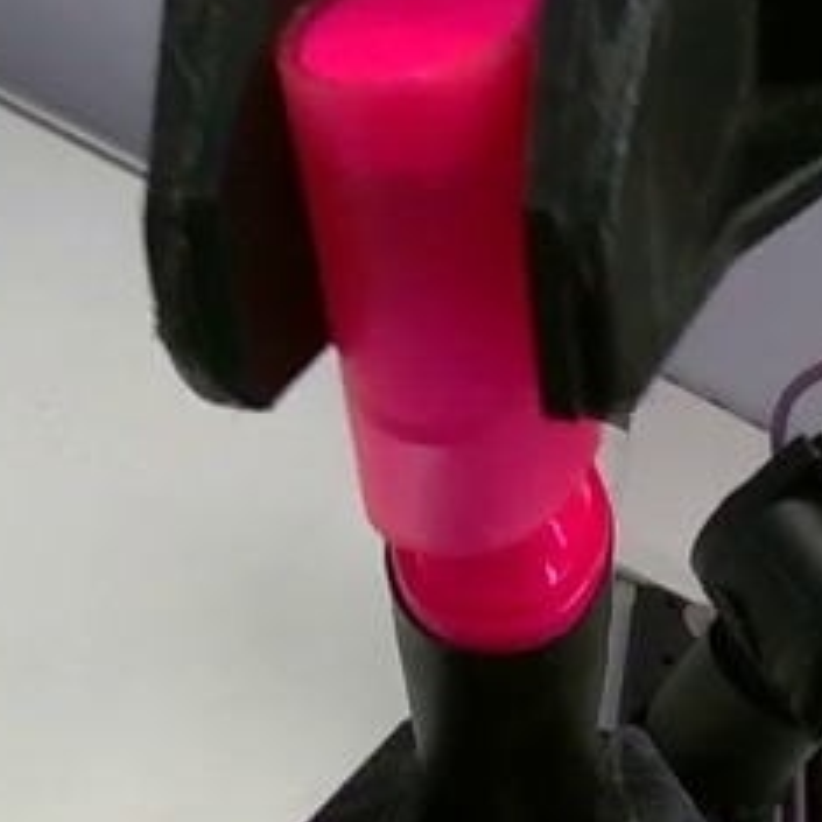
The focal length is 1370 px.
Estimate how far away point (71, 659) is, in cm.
44.8
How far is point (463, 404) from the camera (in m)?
0.085
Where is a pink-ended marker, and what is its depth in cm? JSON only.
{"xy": [407, 64], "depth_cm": 7.5}
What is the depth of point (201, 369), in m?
0.082
